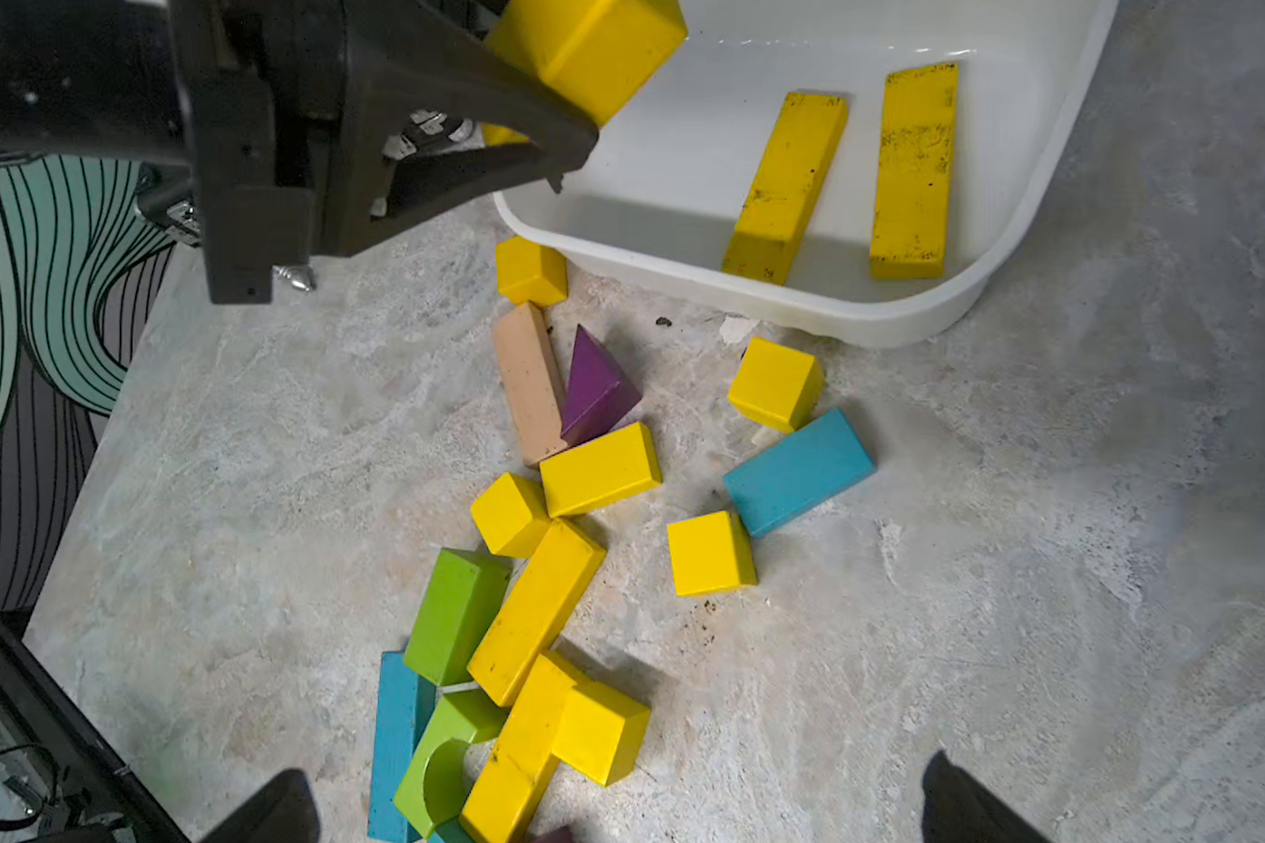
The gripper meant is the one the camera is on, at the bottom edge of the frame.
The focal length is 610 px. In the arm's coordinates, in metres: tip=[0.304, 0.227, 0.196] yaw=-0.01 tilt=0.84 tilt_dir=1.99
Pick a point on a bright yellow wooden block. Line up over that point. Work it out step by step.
Bright yellow wooden block: at (590, 11)
Spot straight below the gripper: (795, 701)
Gap right in the image ≈ -0.011 m
Gap up in the image ≈ 0.168 m
Image right, in the arm's axes = (cos(yaw), sin(yaw)) = (cos(-0.01), sin(-0.01)) = (1.000, -0.010)
Image up, in the arm's axes = (-sin(yaw), cos(yaw)) = (0.010, 1.000)
Move = gap right * image right + gap up * image up = -0.011 * (1.000, -0.010) + 0.168 * (0.010, 1.000) = (-0.009, 0.168) m
Goal = tip + move = (0.304, 0.227) + (-0.009, 0.168) = (0.295, 0.395) m
Distance to move = sqrt((-0.009)^2 + 0.168^2) = 0.168 m
Lined up before moving (within 0.02 m)? 0.168 >= 0.02, so no
